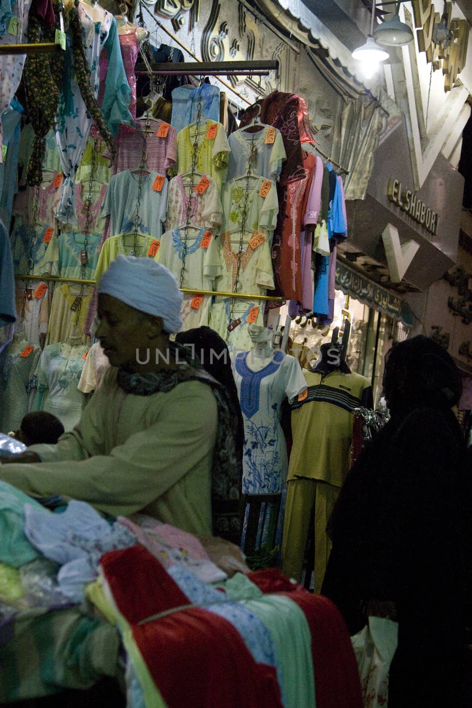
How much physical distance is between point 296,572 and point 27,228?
304cm

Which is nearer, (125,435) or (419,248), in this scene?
(125,435)

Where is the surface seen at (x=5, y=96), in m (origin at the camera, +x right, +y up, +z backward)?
(-1.11, 1.24, -3.95)

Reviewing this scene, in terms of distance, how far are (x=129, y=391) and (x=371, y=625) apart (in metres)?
1.51

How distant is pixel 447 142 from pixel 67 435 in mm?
11027

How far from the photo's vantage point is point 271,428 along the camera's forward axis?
5.64 m

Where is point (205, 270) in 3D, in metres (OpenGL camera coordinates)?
(-0.21, 0.58, -5.69)

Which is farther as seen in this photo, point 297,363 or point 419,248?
point 419,248

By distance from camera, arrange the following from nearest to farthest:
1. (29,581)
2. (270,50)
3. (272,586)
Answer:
(29,581)
(272,586)
(270,50)

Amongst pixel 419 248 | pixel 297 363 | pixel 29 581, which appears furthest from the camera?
pixel 419 248

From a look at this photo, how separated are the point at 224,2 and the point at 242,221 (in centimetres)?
278

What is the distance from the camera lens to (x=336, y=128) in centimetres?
909

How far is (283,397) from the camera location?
5.67 m

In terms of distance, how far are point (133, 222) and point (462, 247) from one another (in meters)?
10.8

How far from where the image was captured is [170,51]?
6.05 meters

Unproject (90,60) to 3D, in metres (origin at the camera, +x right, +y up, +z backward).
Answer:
(-0.82, 1.65, -4.61)

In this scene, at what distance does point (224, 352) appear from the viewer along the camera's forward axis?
12.2ft

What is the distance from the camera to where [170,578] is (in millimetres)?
2076

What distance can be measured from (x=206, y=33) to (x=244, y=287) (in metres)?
2.79

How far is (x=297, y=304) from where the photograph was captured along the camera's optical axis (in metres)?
6.05

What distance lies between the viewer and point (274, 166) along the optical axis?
5727 millimetres

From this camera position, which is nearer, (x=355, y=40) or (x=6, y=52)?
(x=6, y=52)

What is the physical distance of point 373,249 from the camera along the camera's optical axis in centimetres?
985
